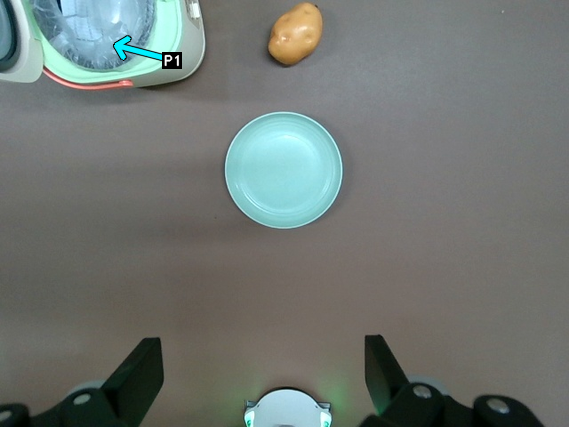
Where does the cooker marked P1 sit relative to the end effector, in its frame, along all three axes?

Left 19.0cm / up 21.6cm / forward 26.6cm.

